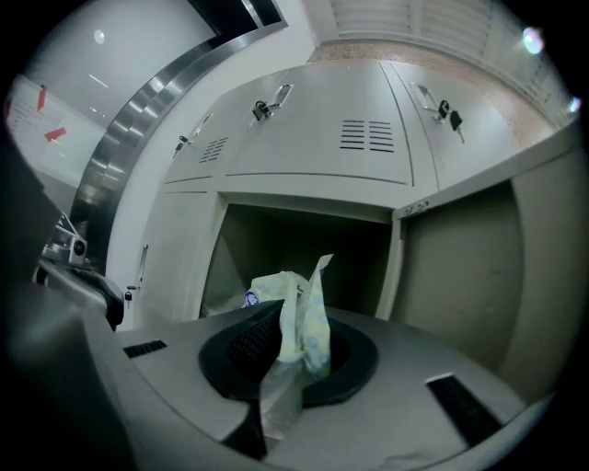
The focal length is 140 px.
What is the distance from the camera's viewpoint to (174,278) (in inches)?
7.83

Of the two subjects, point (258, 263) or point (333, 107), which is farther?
point (258, 263)

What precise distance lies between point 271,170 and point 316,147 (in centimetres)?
6.6

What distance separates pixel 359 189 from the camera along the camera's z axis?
0.134 metres

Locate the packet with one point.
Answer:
[300, 314]

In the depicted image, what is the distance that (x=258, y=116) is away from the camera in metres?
0.185

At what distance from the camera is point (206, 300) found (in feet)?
0.749

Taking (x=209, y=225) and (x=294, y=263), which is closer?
(x=209, y=225)

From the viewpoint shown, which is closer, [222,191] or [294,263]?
[222,191]

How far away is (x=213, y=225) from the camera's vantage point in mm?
208

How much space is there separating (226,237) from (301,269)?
32.2 cm

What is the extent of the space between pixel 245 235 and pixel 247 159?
18.1cm

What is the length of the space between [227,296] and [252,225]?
184 mm

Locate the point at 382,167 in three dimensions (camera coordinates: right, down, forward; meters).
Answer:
(0.099, -0.073, 0.130)

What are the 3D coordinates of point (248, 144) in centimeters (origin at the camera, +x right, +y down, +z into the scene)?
(-7.7, -15.3, 20.9)

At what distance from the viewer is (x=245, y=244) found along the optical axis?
33.2cm

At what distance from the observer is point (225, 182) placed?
0.203 meters

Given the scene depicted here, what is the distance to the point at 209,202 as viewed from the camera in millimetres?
206
